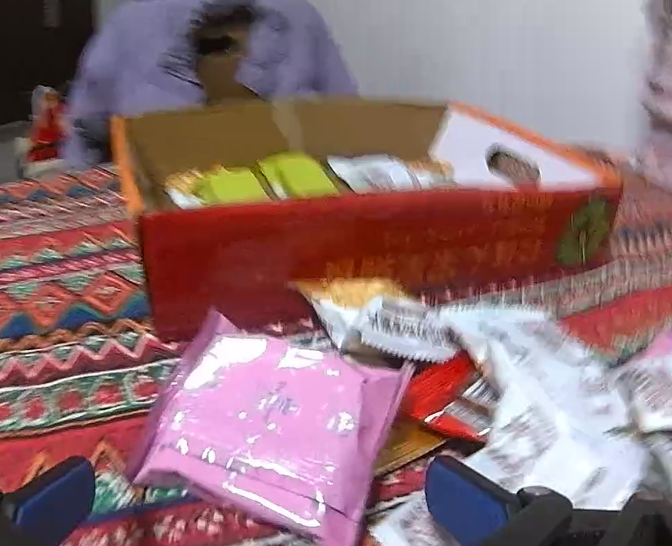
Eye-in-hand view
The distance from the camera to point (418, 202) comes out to 26 cm.
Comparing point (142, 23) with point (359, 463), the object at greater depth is point (142, 23).
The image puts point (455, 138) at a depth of 50 cm.
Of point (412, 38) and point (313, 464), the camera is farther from point (412, 38).
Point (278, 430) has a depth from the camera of 17 cm.
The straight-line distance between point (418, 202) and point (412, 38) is 129 cm.
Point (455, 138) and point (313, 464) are 41 cm apart.
